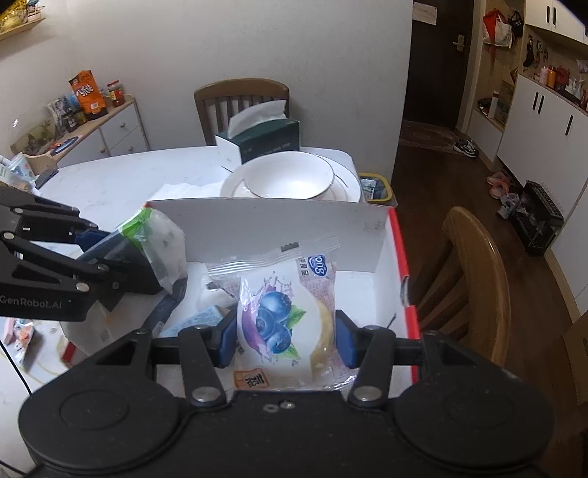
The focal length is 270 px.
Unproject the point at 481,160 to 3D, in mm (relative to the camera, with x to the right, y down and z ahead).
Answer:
(1830, -855, 2010)

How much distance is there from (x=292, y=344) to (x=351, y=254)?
21.4 centimetres

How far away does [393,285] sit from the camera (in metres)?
0.233

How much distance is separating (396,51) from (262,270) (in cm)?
116.9

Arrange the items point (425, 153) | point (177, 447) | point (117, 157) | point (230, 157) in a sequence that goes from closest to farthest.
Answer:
1. point (177, 447)
2. point (230, 157)
3. point (117, 157)
4. point (425, 153)

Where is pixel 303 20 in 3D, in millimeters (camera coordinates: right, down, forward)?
(61, -906, 790)

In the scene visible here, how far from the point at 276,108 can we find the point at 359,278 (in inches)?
14.63

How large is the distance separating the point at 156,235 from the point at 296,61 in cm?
110.2

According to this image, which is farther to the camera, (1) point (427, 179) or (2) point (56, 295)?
(1) point (427, 179)

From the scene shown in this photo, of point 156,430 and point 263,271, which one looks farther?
point 263,271

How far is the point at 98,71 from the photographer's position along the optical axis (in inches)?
36.20

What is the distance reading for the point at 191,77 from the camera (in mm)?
1000

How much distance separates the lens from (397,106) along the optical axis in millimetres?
1021

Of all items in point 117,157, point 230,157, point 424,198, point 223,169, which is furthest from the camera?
point 424,198

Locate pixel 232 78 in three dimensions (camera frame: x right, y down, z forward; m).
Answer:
(-0.245, -0.752, 1.007)

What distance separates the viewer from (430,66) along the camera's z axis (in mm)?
1934

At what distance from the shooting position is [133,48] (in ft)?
2.818

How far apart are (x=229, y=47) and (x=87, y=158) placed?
73.9 centimetres

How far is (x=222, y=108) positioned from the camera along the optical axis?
1114 millimetres

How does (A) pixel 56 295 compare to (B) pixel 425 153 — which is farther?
(B) pixel 425 153

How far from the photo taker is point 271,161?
37.0 cm

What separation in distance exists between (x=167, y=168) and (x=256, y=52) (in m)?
0.745

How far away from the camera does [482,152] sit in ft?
6.516
